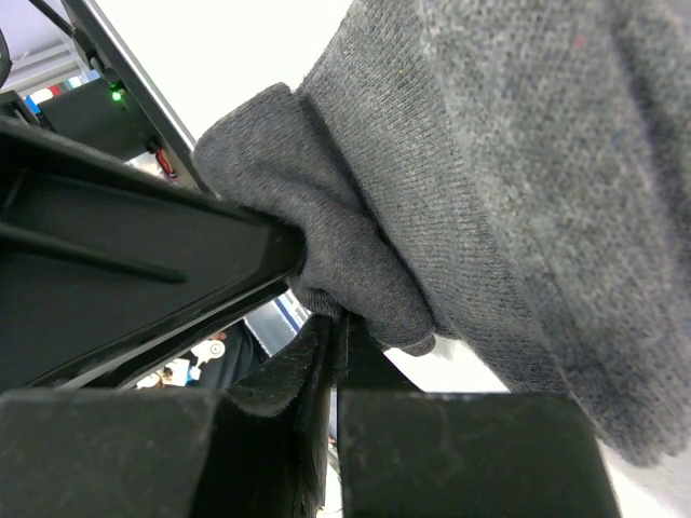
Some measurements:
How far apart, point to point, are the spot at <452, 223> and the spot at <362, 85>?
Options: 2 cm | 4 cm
4 cm
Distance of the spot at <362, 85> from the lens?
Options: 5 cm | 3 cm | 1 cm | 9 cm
9 cm
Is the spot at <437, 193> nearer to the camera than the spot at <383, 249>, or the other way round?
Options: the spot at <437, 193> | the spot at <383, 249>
the spot at <437, 193>
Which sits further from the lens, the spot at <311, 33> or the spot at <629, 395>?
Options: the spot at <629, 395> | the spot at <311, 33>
the spot at <311, 33>
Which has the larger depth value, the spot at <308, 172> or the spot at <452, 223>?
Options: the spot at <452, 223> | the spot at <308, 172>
the spot at <308, 172>
